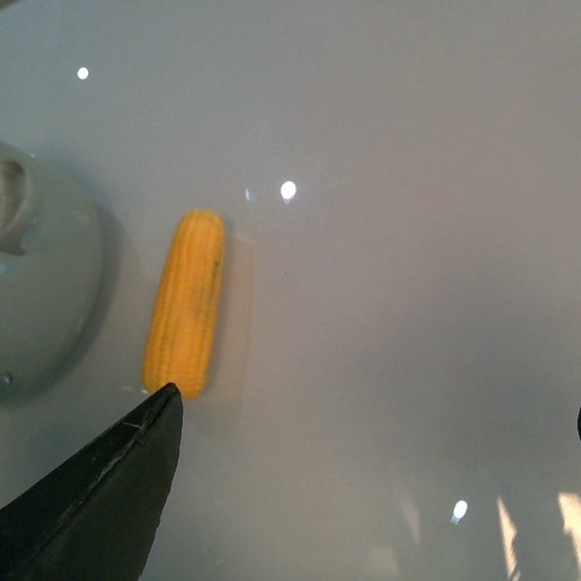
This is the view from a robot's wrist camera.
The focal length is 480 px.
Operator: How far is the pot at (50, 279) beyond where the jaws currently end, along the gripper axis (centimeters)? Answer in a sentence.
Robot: The fingertips would come level with the pot at (50, 279) after a forward move of 26.7 centimeters.
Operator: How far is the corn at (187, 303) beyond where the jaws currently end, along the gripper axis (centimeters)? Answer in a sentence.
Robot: The fingertips would come level with the corn at (187, 303) after a forward move of 24.9 centimeters.
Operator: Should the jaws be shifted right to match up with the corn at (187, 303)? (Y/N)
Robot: N
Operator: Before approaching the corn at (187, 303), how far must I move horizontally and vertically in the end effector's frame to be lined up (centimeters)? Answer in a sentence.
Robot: The alignment correction needed for the corn at (187, 303) in the gripper's own frame is 12.9 centimeters to the left and 12.5 centimeters down.
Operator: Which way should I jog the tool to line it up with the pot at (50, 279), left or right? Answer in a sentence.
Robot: Horizontally, the pot at (50, 279) is offset from the gripper to the left.
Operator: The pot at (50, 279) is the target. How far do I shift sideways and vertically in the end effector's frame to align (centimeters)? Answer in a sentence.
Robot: The in-plane displacement from the gripper axis to the pot at (50, 279) amounts to 24.5 centimeters to the left and 11.3 centimeters down.
